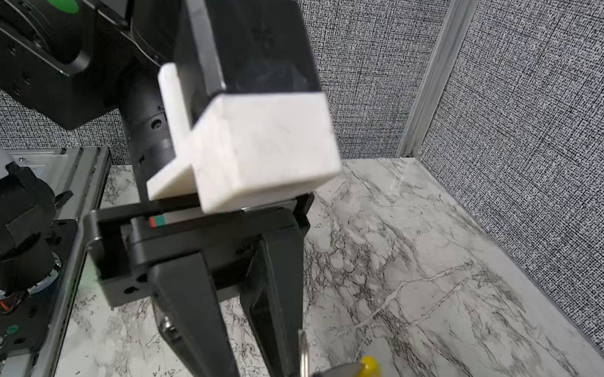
Prompt: Distance from the surface at 330,70 to the surface at 585,316 in centimetres? Answer in a sentence.
Response: Measured point to point, the surface at 585,316 and the surface at 330,70 are 63.7 centimetres apart.

Prompt: Where along the depth axis is the surface at 585,316, counting from the camera in centimetres? Answer in a sentence.
Response: The depth of the surface at 585,316 is 49.0 centimetres.

Prompt: Is it the case that the surface at 54,139 is closer to the camera than the surface at 309,94? Write 1 for yes and 0 for no.
Response: 0

Prompt: Find the depth of the surface at 119,40. In centimetres, please. Answer in a sentence.
Response: The surface at 119,40 sits 17.2 centimetres from the camera.

Prompt: Quick one: depth of the surface at 83,311 in centimetres? Answer in a sentence.
Response: The distance between the lens and the surface at 83,311 is 38.6 centimetres.

